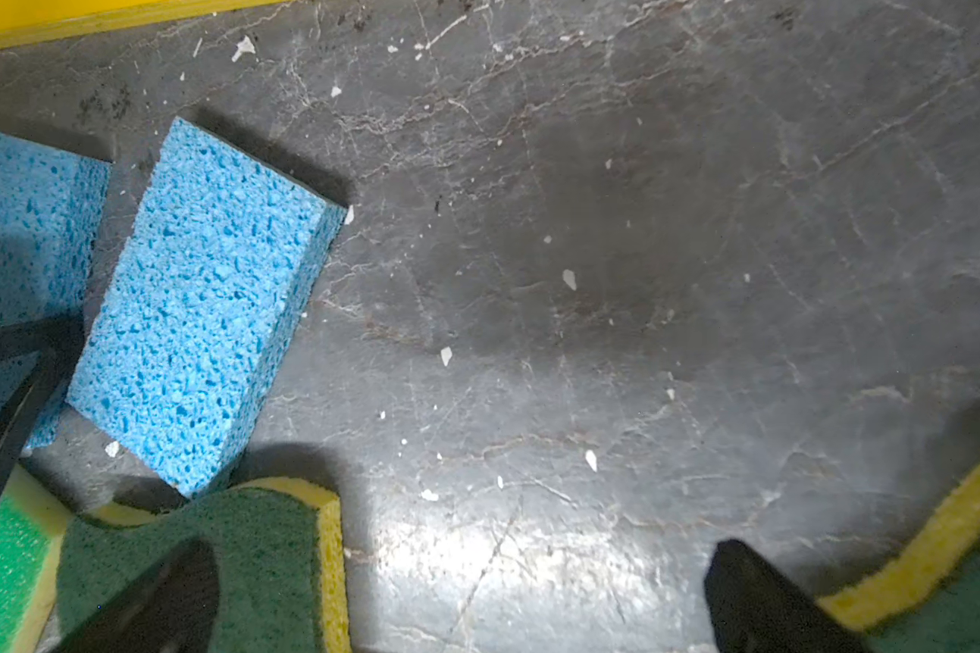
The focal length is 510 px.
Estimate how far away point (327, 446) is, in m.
0.196
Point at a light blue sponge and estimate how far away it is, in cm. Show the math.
Location: (220, 261)
Edge pixels: (137, 454), (261, 164)
Size in pixels = √((261 - 137)² + (454 - 164)²) = 315 px
Actual size ≈ 11.9 cm
Distance = focal length × actual size / size in pixels = 510 × 11.9 / 315 = 19.3 cm
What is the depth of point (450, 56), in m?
0.186
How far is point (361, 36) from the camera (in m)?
0.195
